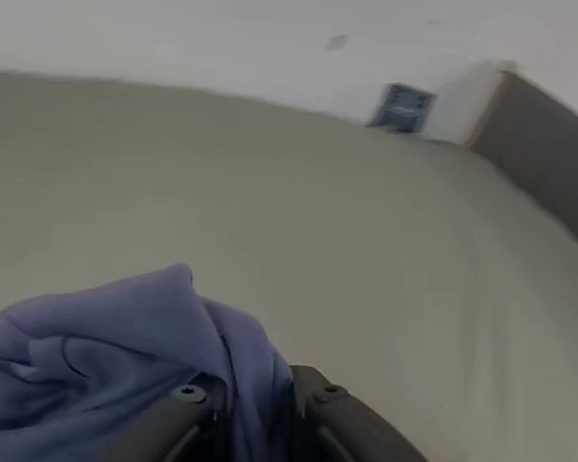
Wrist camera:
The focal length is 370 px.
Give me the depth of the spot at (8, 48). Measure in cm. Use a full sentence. The camera sees the spot at (8, 48) at a depth of 63.3 centimeters.
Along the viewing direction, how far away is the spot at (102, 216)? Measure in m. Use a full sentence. Along the camera's viewing axis, the spot at (102, 216) is 0.404 meters out.
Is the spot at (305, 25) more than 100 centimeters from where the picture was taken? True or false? False
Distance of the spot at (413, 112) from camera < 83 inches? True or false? True
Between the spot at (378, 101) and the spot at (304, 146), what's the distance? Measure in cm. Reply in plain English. Straight-line distance, the spot at (378, 101) to the spot at (304, 146): 44.8 centimeters.
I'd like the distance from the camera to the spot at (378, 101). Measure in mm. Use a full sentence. In camera coordinates, the spot at (378, 101) has a depth of 1053 millimeters.
